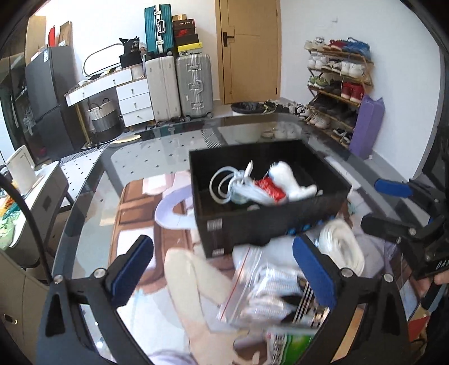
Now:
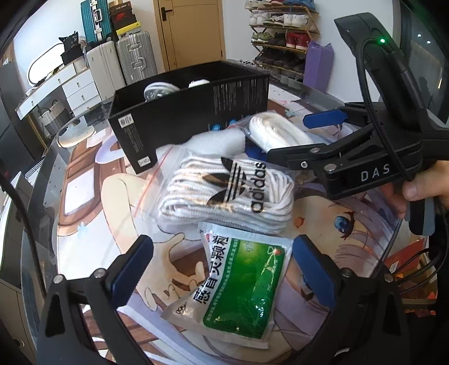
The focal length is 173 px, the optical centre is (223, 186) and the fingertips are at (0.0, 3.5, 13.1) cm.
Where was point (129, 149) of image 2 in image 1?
[207, 242]
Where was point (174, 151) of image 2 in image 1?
[252, 256]
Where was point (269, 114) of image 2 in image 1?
[339, 222]
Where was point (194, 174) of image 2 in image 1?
[273, 292]
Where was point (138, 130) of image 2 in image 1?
[223, 233]
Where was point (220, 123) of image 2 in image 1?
[295, 226]
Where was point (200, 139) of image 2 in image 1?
[278, 247]
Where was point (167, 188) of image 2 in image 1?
[248, 299]
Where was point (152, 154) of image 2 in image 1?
[228, 248]
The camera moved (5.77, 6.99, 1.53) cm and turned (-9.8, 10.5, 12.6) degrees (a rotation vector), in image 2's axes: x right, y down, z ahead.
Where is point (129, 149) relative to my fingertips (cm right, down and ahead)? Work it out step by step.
Same point in image 1: (207, 242)
Lens distortion: too large to triangulate
Depth by eye ≈ 14.8 cm
Right of the camera ≈ -9.2 cm
Down from the camera ≈ -3.7 cm
Offset = (right, down, depth) - fingertips = (-9.2, -3.7, 14.8) - (0.0, 3.5, 13.1) = (-9.2, -7.2, 1.7) cm
If I closed now, would that point be between the fingertips? no
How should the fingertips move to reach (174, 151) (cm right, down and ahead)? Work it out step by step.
Same point in image 1: (252, 256)
Lens distortion: too large to triangulate
Depth by eye ≈ 14.5 cm
Right of the camera ≈ -4.3 cm
Down from the camera ≈ -3.1 cm
Offset = (right, down, depth) - fingertips = (-4.3, -3.1, 14.5) - (0.0, 3.5, 13.1) = (-4.3, -6.6, 1.4) cm
If I closed now, would that point be between the fingertips? no
